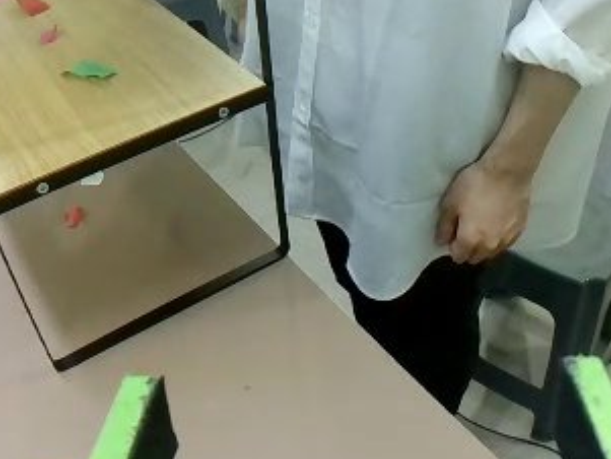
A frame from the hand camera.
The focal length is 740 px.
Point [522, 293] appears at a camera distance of 1.24m.
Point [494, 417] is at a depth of 1.40m.
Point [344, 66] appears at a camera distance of 0.67m.
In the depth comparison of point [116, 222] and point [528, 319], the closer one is point [116, 222].
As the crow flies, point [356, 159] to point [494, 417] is 0.88m.
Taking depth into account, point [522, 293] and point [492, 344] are 0.23m apart.
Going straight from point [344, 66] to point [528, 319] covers 0.97m.
